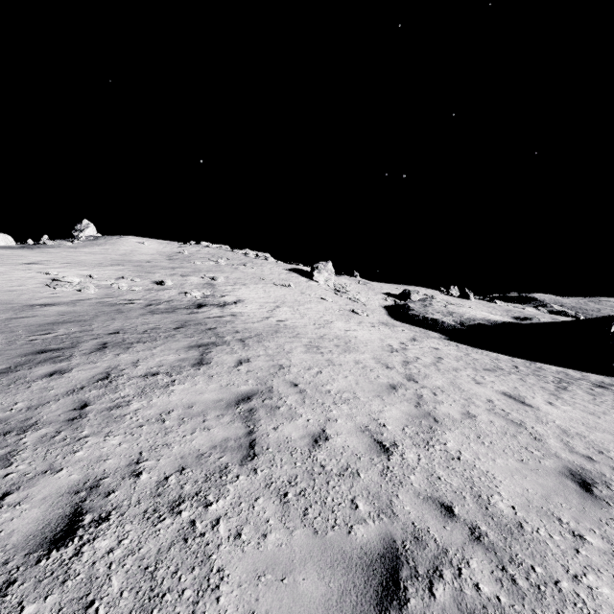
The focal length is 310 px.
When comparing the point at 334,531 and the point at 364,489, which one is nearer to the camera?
the point at 334,531

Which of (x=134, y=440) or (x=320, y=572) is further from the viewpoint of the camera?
(x=134, y=440)

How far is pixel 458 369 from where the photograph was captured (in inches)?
496

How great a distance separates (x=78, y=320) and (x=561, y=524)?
47.1 feet

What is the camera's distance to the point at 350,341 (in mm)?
14648

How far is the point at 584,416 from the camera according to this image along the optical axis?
8586 mm

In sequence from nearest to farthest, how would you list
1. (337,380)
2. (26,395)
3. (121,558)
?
(121,558) → (26,395) → (337,380)

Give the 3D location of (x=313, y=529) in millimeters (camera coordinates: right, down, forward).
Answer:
(67, 2385, 3297)

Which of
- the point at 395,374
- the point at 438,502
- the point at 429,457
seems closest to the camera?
the point at 438,502

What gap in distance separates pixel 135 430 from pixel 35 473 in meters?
1.24

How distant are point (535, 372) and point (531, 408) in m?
11.4

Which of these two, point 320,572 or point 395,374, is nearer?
point 320,572

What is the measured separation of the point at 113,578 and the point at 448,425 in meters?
5.93

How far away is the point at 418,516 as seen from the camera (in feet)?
11.8

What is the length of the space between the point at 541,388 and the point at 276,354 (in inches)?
412

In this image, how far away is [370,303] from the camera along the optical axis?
1471 inches

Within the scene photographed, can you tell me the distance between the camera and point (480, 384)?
10453 mm

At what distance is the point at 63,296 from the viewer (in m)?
16.2

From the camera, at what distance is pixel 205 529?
3.17 m

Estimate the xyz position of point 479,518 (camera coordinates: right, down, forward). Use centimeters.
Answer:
(205, 252, 366)

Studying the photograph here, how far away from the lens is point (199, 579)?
2652mm

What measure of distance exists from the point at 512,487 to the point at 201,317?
13.4 metres

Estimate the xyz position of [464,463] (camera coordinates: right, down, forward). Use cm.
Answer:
(253, 251, 492)
